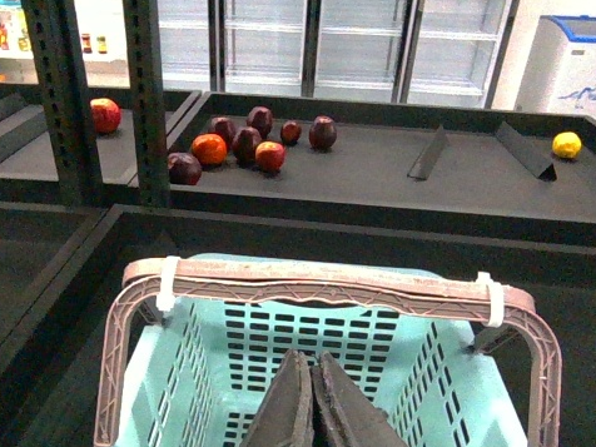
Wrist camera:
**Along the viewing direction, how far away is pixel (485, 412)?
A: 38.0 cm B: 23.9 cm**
A

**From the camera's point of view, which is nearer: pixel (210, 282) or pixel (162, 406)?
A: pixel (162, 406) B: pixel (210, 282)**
B

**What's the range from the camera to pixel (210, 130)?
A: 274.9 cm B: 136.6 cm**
B

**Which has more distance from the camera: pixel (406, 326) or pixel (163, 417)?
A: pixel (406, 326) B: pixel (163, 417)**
A

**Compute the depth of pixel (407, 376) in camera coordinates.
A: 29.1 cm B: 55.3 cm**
B

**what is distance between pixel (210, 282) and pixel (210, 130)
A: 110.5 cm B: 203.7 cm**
A

